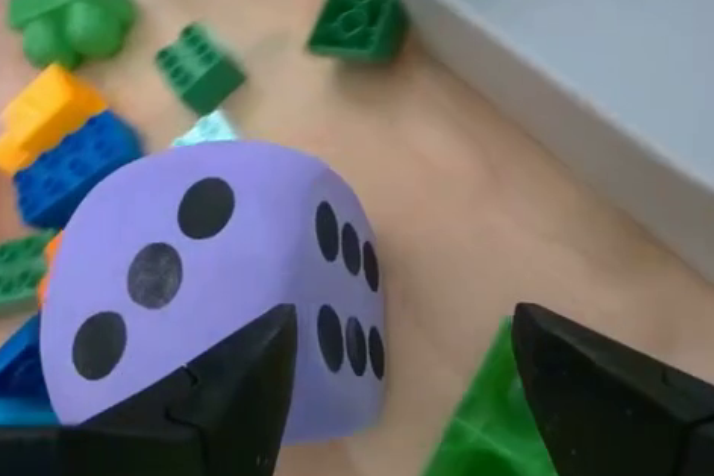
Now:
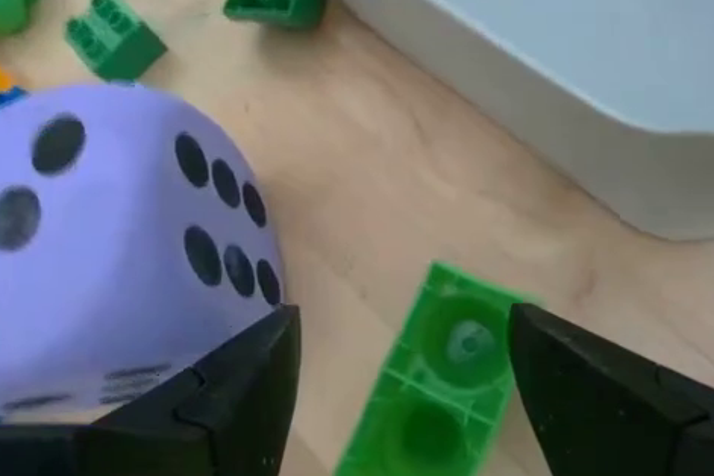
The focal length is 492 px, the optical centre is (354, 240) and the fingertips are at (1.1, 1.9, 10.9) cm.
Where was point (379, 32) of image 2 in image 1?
[458, 74]
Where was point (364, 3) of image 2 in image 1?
[447, 49]
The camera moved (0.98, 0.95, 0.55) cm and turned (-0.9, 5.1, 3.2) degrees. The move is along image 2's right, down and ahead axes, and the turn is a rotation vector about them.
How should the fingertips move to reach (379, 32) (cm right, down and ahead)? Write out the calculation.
In image 1: (458, 74)
Lens distortion: small
Without the rotation = (458, 74) rotated by (0.9, -5.1, -3.2) degrees = (404, 63)
Disparity in y = 63 - 32 = 31 px
Pixels from centre = 63 - 240 = -177 px
Depth = (focal length · move down - pixels from centre · move ahead) / disparity = (492 · 0.95 - (-177) · 0.55) / 31 = (467.4 - (-97.35)) / 31 = 564.75 / 31 = 18.2 cm
Right of the camera = (x - centre x) · depth / focal length = (379 - 354) · 18.2 / 492 = 0.9 cm
Down from the camera = (y - centre y) · depth / focal length = (32 - 240) · 18.2 / 492 = -7.7 cm
From the fingertips = (right, down, depth) - fingertips = (0.9, -7.7, 18.2) - (1.1, 1.9, 10.9) = (-0.2, -9.6, 7.3) cm
If I closed now, would that point be between the fingertips? no
